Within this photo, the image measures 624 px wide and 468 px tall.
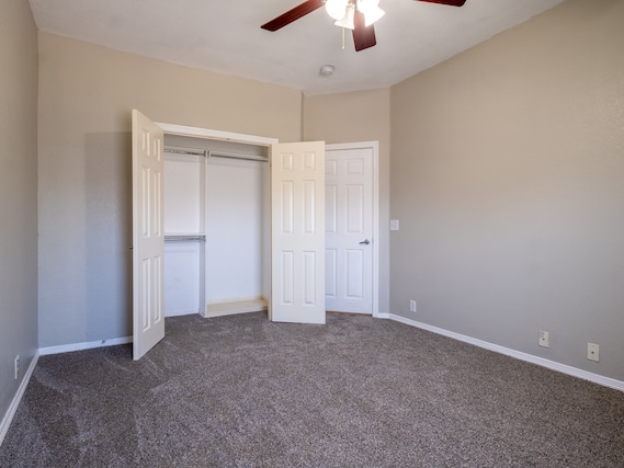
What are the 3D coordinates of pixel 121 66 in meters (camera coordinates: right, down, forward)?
(-1.82, -1.60, 3.11)

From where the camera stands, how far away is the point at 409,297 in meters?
3.80

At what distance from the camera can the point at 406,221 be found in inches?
150

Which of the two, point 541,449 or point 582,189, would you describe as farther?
point 582,189

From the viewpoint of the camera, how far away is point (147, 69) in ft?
10.6

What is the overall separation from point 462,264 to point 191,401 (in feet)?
8.68

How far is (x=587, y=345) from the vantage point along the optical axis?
8.02ft

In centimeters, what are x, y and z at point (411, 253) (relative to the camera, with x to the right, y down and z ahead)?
(113, 22, 376)

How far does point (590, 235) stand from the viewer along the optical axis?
7.91ft

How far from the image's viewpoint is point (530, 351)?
9.05ft

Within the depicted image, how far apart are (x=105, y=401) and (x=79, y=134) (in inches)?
89.4

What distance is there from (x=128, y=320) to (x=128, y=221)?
95 cm

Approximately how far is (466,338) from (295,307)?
1795 mm

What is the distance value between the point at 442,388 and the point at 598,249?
1477 millimetres

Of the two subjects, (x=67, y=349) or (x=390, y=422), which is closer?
(x=390, y=422)

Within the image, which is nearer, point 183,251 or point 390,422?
point 390,422

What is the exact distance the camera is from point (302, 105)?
424cm

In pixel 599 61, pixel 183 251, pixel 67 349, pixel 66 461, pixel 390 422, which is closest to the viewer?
pixel 66 461

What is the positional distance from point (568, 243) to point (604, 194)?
1.34ft

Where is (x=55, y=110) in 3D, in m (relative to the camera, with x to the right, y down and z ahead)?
(-2.23, -1.08, 2.83)

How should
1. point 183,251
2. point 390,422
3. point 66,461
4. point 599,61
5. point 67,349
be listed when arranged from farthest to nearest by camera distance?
1. point 183,251
2. point 67,349
3. point 599,61
4. point 390,422
5. point 66,461

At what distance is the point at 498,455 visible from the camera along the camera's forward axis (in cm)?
162

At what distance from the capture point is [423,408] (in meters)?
2.03
